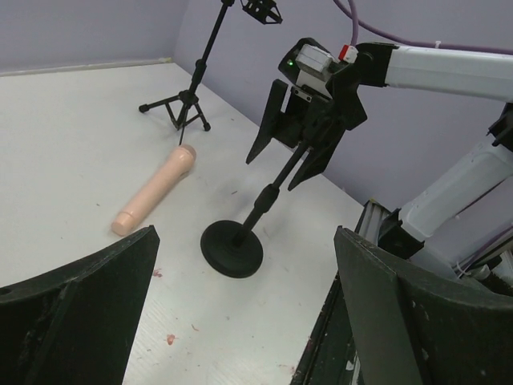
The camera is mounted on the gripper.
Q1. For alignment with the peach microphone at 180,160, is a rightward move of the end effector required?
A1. no

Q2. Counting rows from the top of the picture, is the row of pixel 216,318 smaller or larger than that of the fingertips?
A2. The row number is larger for pixel 216,318.

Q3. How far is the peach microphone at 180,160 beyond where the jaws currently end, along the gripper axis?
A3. Roughly 33.4cm ahead of the tips.

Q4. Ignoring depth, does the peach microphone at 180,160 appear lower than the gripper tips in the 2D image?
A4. No.

